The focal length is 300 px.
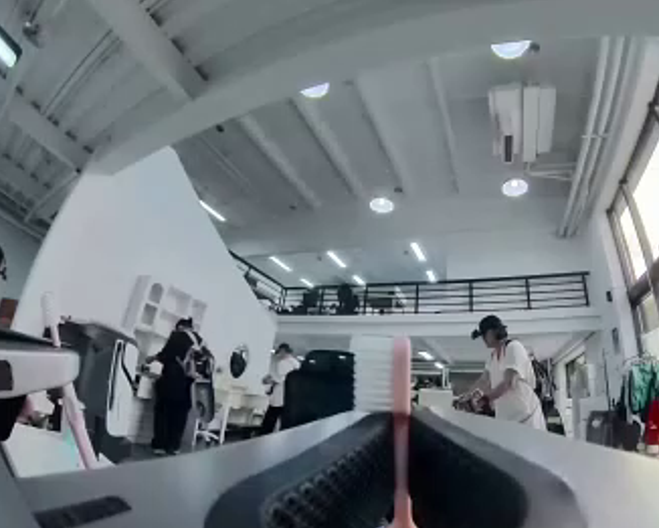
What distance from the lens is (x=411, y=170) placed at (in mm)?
7223

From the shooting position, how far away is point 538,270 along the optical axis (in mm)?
5858

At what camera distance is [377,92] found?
18.214 ft

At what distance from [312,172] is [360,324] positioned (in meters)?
4.176

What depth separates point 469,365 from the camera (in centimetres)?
764.7

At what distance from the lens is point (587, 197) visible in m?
4.621

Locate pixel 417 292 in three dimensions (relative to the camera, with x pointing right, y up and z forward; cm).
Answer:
(214.3, -71.4, 728.5)

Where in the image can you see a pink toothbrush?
(401, 512)

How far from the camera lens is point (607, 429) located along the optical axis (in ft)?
10.367

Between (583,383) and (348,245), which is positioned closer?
(583,383)

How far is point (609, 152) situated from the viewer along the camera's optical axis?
138.77 inches

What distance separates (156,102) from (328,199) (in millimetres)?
6961

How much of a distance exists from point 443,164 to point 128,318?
6.811m

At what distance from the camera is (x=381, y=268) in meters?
8.291

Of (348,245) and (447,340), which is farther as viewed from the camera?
(348,245)

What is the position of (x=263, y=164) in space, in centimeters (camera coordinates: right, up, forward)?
(-175.0, 253.2, 783.0)

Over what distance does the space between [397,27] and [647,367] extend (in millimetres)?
4931
